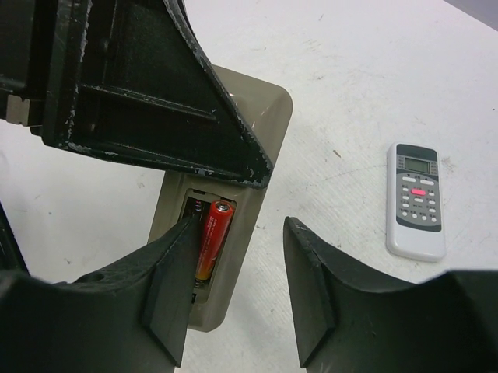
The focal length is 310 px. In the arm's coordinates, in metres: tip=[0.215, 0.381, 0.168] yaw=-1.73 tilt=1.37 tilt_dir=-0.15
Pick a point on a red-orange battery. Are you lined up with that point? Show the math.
Red-orange battery: pixel (212, 239)
Going straight down, the gripper lands at: (241, 224)
Error right in the image ≈ -0.013 m
Error up in the image ≈ -0.009 m
Image right, in the arm's axes = (cos(yaw), sin(yaw)) = (cos(-1.73), sin(-1.73)) = (-0.159, -0.987)
Image up, in the arm's axes = (-sin(yaw), cos(yaw)) = (0.987, -0.159)
Move = error right × image right + error up × image up = -0.013 × (-0.159, -0.987) + (-0.009) × (0.987, -0.159) = (-0.007, 0.014) m
New position = tip + move = (0.215, 0.381) + (-0.007, 0.014) = (0.208, 0.395) m
Distance to move = √((-0.007)² + 0.014²) = 0.016 m
Lined up (within 0.02 m)? 0.016 < 0.02, so yes
